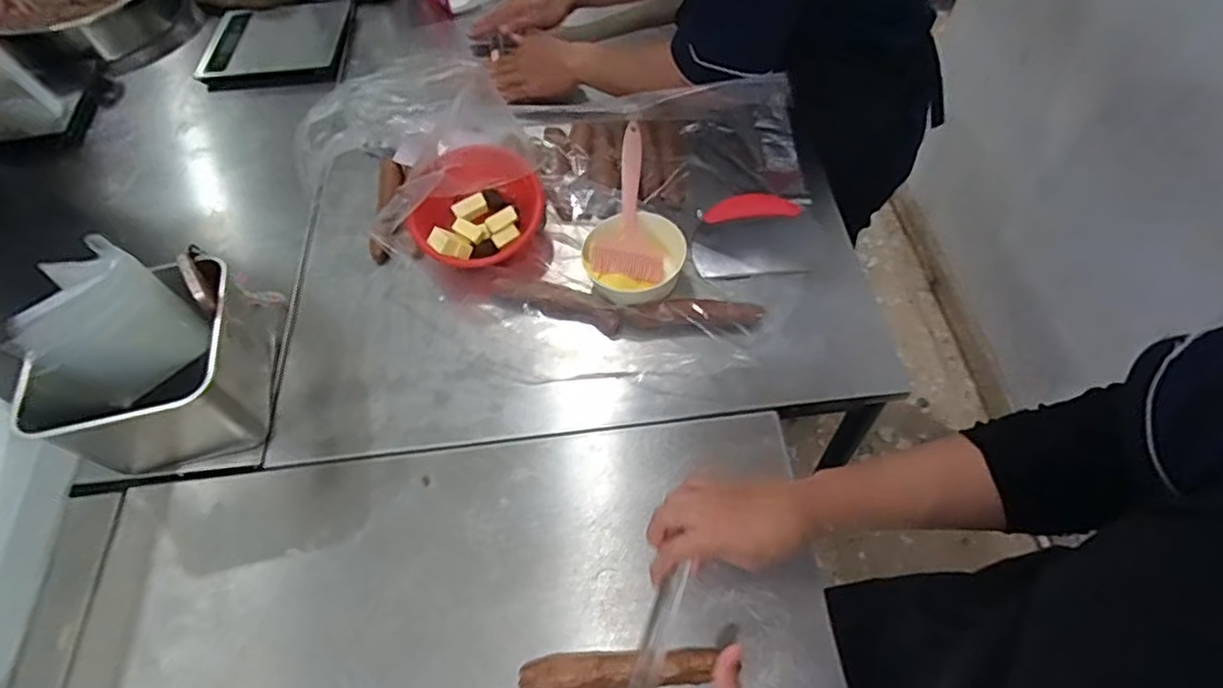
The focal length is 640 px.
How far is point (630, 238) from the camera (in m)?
0.74
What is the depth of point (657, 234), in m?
0.71
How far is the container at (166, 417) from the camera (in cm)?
63.7
